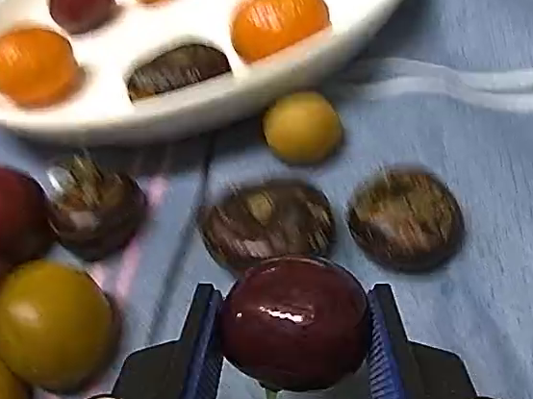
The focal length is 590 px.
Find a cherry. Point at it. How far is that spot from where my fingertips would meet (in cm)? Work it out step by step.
Where the fingertips would meet: pixel (299, 315), depth ~ 12.9 cm
Cherry: pixel (294, 336), depth ~ 10.4 cm
Ahead = object depth - fingertip depth = 10.4 - 12.9 = -2.5 cm
Right of the fingertips ~ -0.1 cm
Down from the fingertips ~ -0.3 cm
Straight-line distance = sqrt(ahead**2 + right**2 + down**2) = sqrt((-2.5)**2 + (-0.1)**2 + (-0.3)**2) = 2.5 cm
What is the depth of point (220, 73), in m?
0.234
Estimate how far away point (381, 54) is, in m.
0.259
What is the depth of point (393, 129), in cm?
22.5
